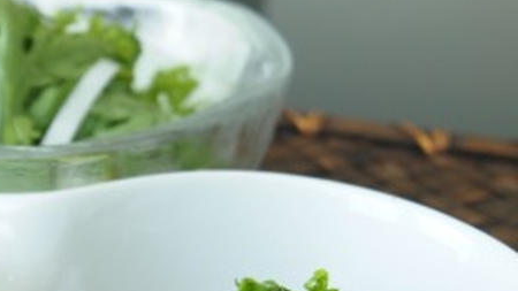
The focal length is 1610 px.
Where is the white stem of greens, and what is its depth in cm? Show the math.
Position in the image: (80, 102)
Edge pixels: (48, 145), (111, 60)
Apparent span = √((111 − 48)² + (145 − 60)²) = 106 px
Real span ≈ 3.1 cm
Depth = focal length × real span / apparent span = 1610 × 3.1 / 106 = 47.1 cm
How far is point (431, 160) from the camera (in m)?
0.517
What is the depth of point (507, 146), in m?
0.515
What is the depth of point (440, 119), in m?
0.549
